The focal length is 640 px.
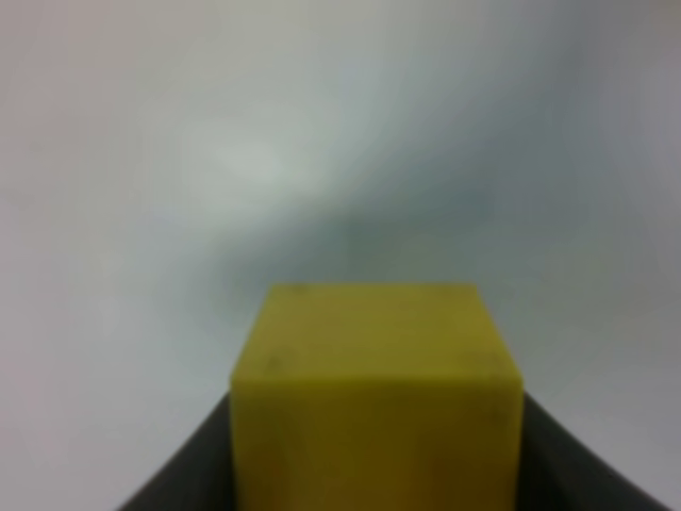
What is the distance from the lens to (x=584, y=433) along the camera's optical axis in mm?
175

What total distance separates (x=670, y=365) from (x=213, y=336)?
122mm

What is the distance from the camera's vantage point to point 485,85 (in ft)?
0.51

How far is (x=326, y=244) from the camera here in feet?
0.55

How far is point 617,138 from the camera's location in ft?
0.52

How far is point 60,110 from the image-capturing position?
0.17m

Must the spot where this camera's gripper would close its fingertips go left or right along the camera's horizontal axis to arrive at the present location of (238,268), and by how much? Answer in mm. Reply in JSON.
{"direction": "left", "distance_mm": 31}

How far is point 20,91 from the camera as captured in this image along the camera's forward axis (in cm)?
16.4

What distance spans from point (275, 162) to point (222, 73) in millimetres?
25

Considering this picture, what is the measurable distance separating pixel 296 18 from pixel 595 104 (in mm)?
75

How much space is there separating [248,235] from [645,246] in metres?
0.10

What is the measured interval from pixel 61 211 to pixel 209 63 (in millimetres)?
56

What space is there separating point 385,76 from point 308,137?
0.080ft

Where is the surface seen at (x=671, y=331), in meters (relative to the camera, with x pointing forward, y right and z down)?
(0.168, 0.086, 0.019)

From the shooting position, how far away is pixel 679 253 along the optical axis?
0.16m

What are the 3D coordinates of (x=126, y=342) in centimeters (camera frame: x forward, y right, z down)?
(17.9, -5.9, 2.3)

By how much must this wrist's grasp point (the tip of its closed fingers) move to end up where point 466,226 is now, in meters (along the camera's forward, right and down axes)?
(0.045, 0.028, -0.039)

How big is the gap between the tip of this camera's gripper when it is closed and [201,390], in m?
0.07

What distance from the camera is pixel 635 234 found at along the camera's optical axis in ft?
0.53

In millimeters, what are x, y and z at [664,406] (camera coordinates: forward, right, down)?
(170, 86, 39)

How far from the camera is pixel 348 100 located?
16.0cm
